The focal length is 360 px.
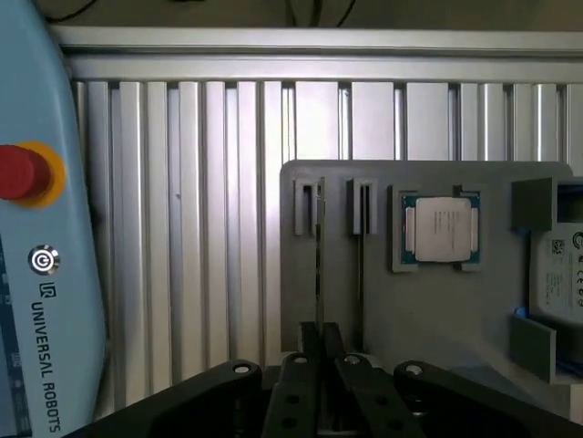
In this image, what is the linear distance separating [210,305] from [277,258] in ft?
0.186

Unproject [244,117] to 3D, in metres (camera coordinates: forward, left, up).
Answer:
(0.250, 0.032, 0.074)

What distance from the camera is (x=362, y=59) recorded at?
0.831 feet

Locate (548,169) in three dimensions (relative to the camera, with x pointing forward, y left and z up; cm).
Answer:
(25.1, -18.3, 3.8)

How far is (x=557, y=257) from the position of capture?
0.720 feet

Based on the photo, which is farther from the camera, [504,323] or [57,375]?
[504,323]

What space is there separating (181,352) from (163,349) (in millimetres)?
13

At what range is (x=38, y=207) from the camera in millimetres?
203

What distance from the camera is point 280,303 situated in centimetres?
24.8

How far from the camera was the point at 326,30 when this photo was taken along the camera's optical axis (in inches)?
9.87

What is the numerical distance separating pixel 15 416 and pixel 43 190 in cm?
13.8

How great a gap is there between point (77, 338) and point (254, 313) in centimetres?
10.9

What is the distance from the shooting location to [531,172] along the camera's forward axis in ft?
0.821

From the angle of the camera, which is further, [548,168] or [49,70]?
[548,168]

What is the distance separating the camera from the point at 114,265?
0.248 m

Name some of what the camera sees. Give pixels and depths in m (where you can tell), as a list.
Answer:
- ram (319, 265)
- processor chip (442, 228): 0.233 m
- blue teach pendant (36, 275): 0.206 m
- ribbed aluminium table (200, 228): 0.250 m
- grey holder (437, 310): 0.247 m

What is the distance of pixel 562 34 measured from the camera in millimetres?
257
